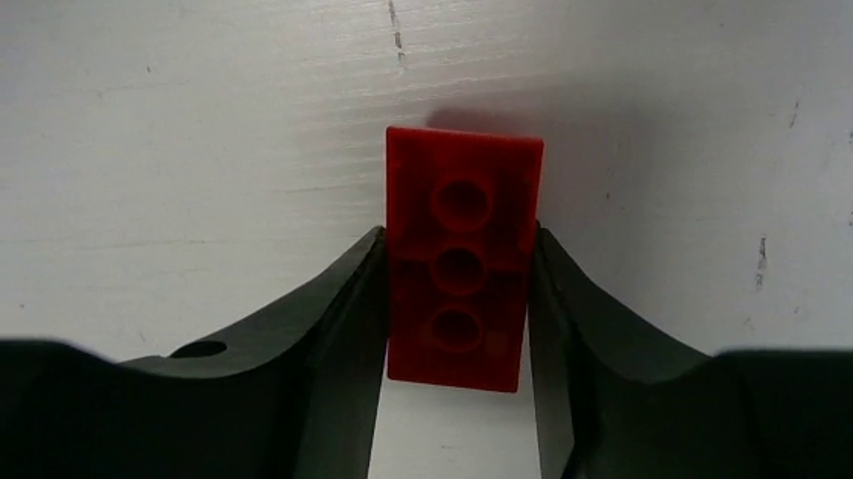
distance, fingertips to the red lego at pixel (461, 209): 3 centimetres
